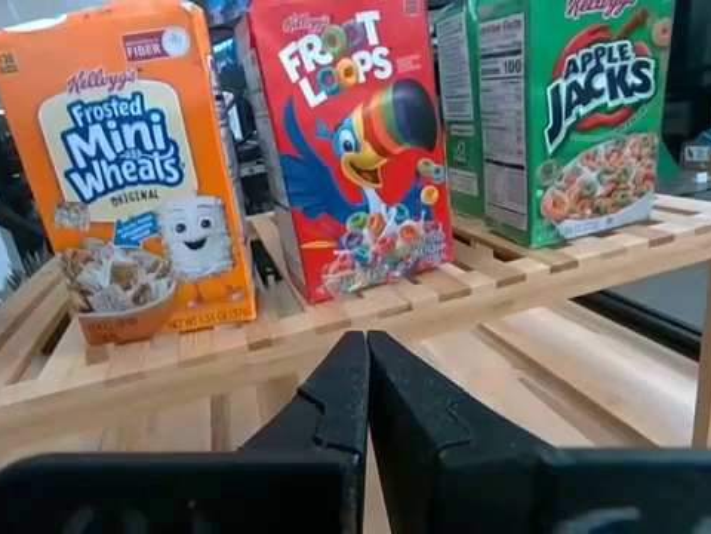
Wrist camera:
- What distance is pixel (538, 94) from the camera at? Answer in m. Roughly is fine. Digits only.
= 0.22
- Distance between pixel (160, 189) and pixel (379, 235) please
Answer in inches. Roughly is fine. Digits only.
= 4
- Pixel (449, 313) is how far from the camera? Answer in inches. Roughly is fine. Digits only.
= 8
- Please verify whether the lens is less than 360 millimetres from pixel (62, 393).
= Yes.
